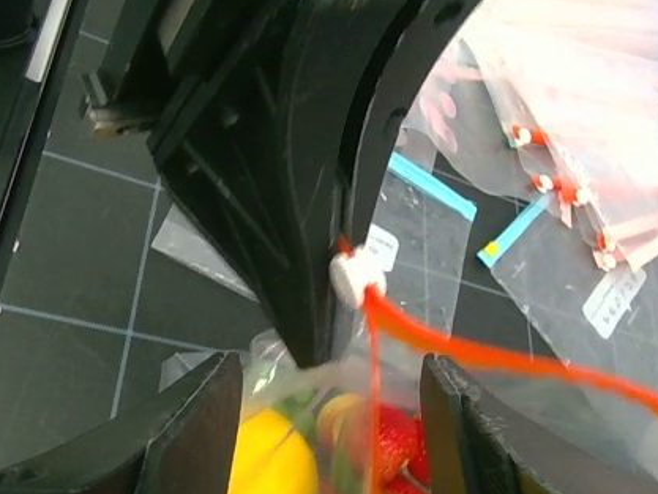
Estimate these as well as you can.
- Pixel (30,289) vs pixel (608,319), which is nearer the lens? Answer in JSON.
- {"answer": "pixel (30,289)"}
- closer to camera: pixel (362,114) or pixel (458,79)? Answer in JSON.
- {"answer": "pixel (362,114)"}
- What distance separates pixel (93,292) from the camera? Use millimetres. Answer in JSON.
- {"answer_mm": 365}
